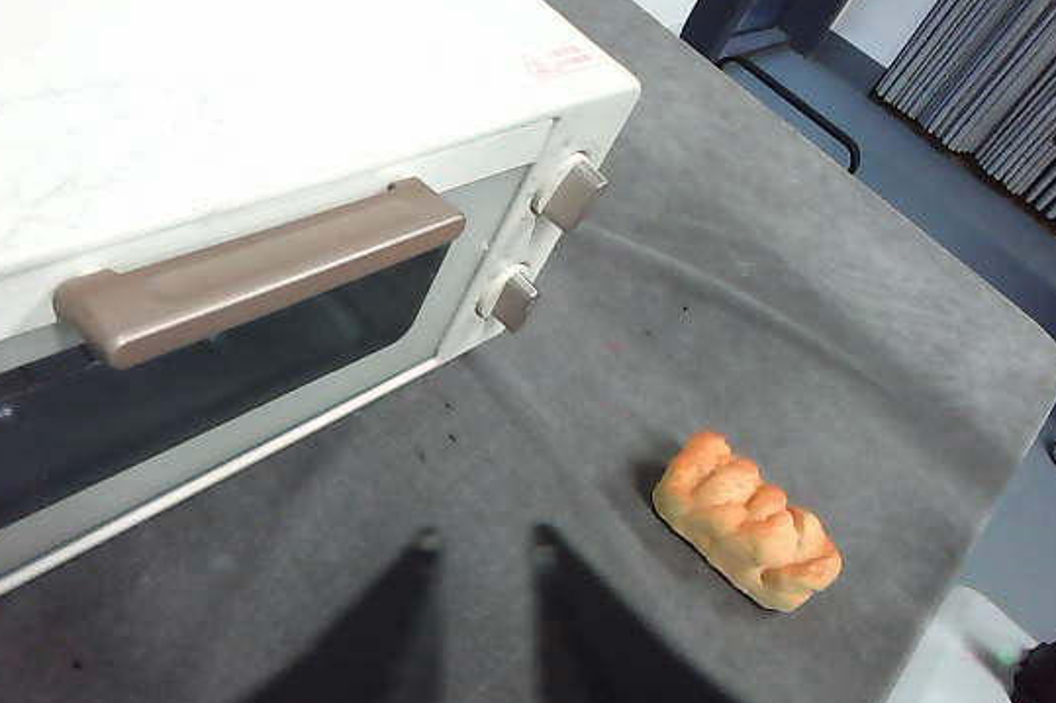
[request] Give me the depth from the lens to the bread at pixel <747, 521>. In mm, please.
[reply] Maybe 481 millimeters.
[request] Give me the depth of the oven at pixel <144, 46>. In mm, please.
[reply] Maybe 292 millimeters.
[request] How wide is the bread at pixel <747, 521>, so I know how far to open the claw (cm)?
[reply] Around 5.6 centimeters, I'd say.
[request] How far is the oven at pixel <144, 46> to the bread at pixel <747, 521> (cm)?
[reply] Somewhere around 37.1 centimeters.
